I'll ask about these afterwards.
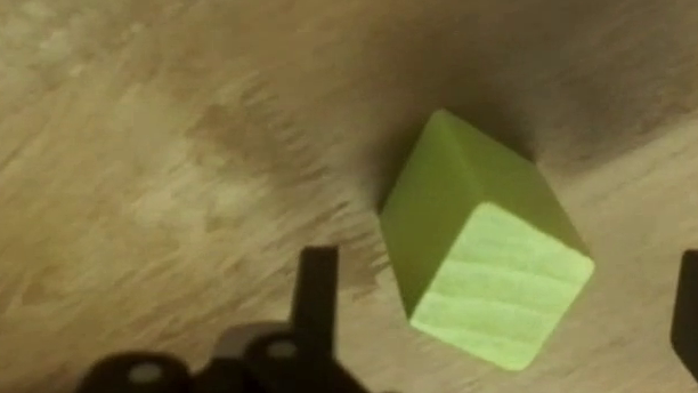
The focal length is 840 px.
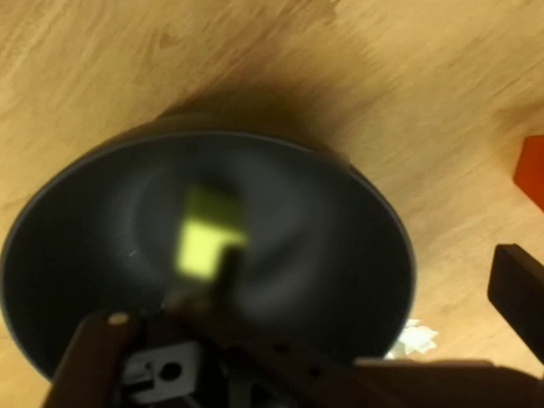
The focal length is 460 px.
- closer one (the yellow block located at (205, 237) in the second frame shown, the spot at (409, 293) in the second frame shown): The spot at (409, 293) in the second frame shown.
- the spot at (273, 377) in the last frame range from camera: 8.4 centimetres.
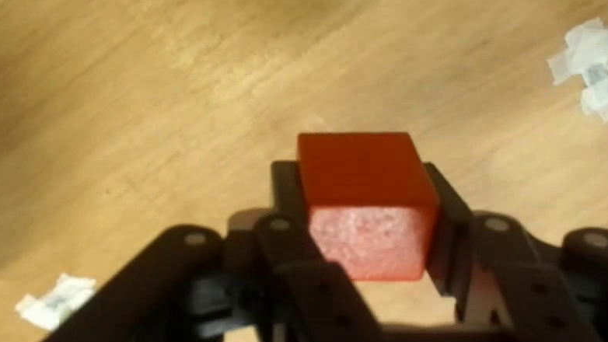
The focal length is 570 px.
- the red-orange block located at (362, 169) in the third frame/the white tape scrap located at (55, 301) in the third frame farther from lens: The white tape scrap.
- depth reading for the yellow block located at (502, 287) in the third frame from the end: 14.8 centimetres.
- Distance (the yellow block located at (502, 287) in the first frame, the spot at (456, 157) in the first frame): 2.5 centimetres.
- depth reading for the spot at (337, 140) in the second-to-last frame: 22.8 centimetres.
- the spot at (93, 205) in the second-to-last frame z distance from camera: 21.3 centimetres.
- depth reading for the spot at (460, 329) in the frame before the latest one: 31.3 centimetres.
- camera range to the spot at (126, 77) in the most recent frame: 19.6 centimetres.
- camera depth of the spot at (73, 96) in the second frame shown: 20.7 centimetres.
